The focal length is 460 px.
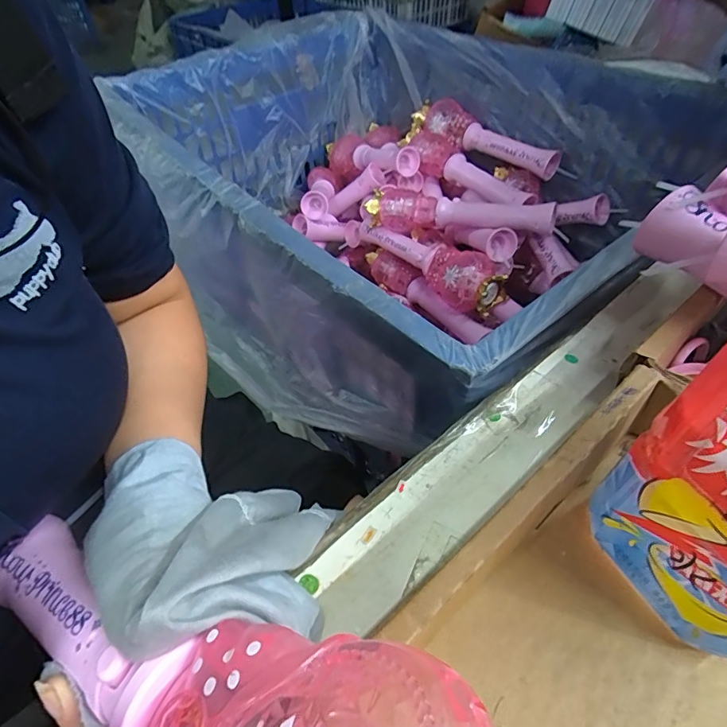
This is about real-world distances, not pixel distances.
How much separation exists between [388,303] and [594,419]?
0.570ft

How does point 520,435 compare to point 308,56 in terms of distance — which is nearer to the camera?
point 520,435

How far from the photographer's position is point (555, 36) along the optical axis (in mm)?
779

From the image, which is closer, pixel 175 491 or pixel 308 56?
pixel 175 491

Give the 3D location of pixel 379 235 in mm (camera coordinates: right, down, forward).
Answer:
(28, -231, 823)

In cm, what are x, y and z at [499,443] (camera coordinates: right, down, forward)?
(9.0, 5.3, 30.3)

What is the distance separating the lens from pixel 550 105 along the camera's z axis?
74.0 centimetres

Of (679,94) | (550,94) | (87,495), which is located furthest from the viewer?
(550,94)

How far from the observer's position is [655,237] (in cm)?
31.3

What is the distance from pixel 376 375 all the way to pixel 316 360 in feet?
0.296

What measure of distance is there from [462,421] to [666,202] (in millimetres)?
194

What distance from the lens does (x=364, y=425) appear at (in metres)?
0.476

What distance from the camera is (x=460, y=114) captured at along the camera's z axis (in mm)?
854

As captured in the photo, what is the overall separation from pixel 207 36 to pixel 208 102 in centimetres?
124.7

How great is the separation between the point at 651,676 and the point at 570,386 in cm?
17.1

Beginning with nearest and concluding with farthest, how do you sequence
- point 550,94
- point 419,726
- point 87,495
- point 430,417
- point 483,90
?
1. point 419,726
2. point 87,495
3. point 430,417
4. point 550,94
5. point 483,90

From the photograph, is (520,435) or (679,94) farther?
(679,94)

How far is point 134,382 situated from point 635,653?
0.310 metres

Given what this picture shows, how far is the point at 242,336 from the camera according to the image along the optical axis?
2.266ft

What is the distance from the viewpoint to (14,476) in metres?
0.215

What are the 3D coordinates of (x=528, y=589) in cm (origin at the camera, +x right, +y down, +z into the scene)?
(8.6, 11.7, 23.8)

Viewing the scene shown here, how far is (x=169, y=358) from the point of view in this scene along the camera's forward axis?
315 millimetres

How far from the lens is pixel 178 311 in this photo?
35.2 centimetres
